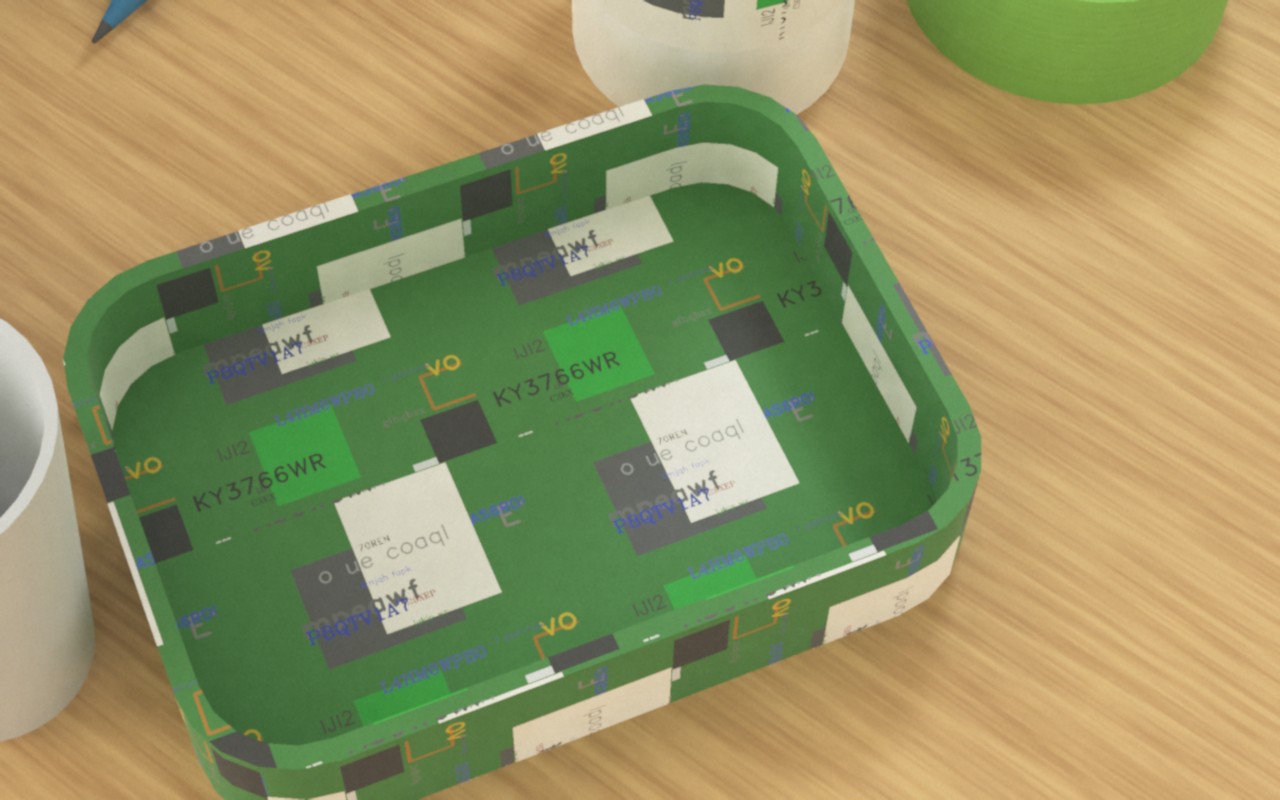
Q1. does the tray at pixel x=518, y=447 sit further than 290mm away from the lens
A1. yes

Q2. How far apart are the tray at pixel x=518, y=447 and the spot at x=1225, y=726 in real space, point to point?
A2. about 207mm

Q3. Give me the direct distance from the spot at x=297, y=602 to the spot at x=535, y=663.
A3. about 85mm

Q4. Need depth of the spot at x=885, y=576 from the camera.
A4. about 627mm

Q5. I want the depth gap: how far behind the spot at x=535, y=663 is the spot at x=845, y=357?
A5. about 94mm

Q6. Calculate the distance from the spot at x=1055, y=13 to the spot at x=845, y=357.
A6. about 122mm

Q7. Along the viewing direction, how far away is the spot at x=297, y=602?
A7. about 650mm

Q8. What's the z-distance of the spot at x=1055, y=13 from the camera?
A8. about 712mm

